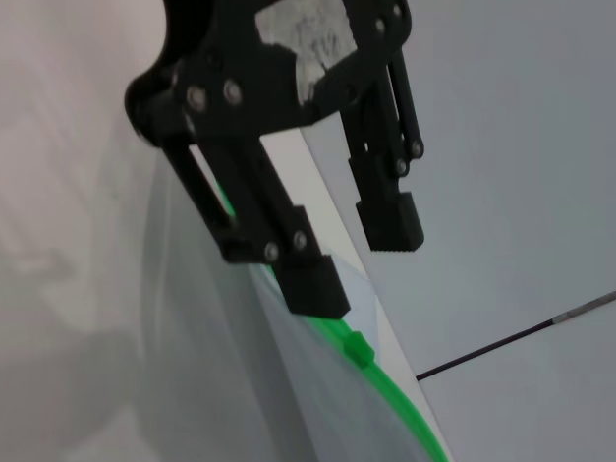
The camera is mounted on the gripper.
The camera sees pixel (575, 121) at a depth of 39 cm.
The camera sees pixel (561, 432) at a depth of 40 cm.
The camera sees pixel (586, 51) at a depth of 39 cm.
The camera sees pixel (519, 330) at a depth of 42 cm.
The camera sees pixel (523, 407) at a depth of 42 cm.
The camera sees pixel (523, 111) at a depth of 41 cm.
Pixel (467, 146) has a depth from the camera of 44 cm.
